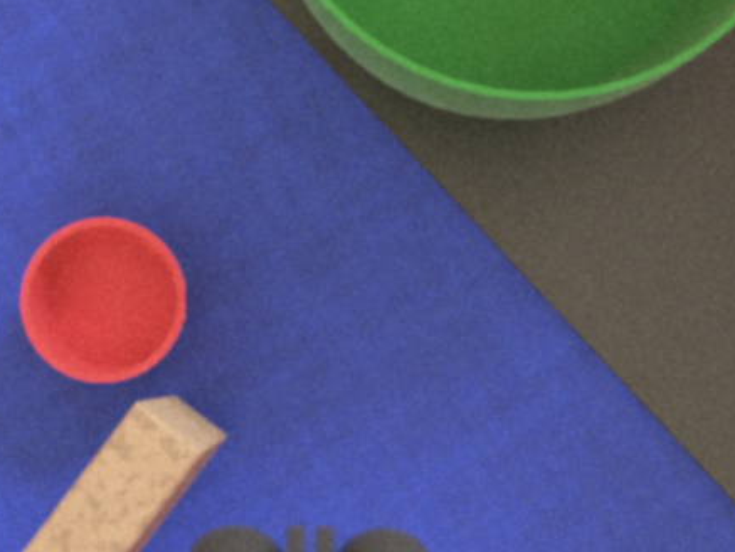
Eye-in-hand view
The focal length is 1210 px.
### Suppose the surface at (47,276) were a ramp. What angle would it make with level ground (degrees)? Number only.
82

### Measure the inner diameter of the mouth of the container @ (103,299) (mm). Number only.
34

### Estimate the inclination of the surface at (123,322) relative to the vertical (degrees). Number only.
90

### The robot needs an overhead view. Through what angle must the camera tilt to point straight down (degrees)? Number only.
5

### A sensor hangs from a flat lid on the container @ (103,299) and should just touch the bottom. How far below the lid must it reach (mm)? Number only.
16

